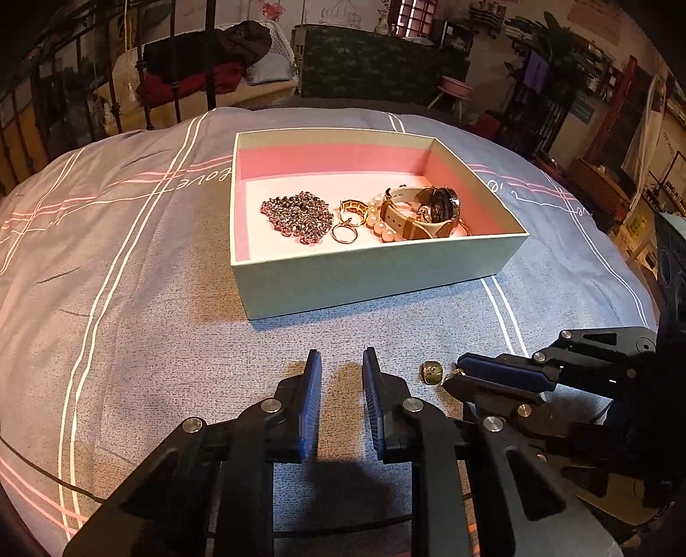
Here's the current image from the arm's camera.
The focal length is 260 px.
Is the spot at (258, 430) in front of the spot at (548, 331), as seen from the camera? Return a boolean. True
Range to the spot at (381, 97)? Around 2.064m
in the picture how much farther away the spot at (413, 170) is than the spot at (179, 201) Around 0.055m
